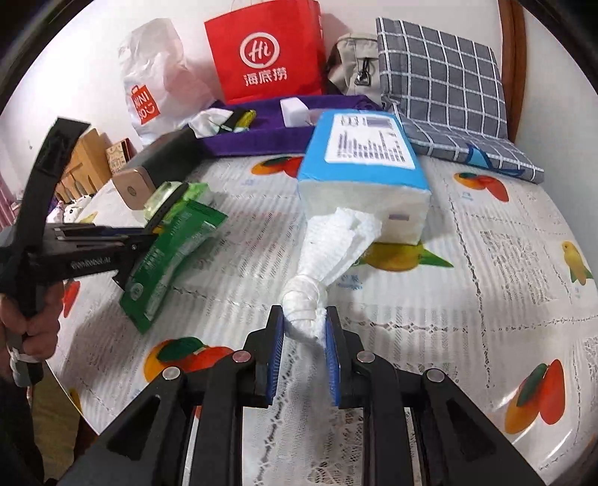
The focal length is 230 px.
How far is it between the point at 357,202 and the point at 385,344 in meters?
0.091

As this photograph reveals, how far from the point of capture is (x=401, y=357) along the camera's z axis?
116 millimetres

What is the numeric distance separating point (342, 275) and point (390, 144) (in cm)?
11.2

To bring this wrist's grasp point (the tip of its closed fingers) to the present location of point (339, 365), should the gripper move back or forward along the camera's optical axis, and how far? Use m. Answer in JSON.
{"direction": "back", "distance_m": 0.056}

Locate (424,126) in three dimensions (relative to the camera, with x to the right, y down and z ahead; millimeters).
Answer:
(187, -197, 281)

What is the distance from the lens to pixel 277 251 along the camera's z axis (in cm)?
17.8

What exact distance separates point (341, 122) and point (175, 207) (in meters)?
0.187

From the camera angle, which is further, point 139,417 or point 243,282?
point 243,282

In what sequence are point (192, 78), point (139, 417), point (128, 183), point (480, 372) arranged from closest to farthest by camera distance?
point (139, 417) < point (480, 372) < point (128, 183) < point (192, 78)

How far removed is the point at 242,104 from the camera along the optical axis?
421mm

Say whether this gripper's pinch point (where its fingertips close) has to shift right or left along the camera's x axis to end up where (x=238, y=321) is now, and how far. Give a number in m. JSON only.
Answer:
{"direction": "left", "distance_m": 0.044}

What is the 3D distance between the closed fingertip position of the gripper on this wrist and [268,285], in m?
0.042

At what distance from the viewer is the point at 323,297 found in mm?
122

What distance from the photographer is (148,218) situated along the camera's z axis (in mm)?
212

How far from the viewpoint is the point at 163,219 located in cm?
19.7

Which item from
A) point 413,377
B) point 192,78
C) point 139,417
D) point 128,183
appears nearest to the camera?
point 139,417

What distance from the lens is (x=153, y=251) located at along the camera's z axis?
0.169m

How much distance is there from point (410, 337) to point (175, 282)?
7.10 inches

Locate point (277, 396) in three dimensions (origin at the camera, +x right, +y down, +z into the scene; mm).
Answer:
(-15, 80, 111)

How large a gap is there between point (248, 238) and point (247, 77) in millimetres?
415

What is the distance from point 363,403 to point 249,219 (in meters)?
0.183

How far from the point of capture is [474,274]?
14.1 cm

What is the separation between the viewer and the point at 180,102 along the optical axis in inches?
14.80

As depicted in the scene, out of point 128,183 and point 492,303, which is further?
point 128,183

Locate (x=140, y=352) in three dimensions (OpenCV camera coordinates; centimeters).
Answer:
(-12.5, 7.5, 13.2)

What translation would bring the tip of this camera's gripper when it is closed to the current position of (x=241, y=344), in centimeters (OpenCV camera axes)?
(-4.0, 2.0, 0.4)

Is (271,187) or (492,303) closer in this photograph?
(492,303)
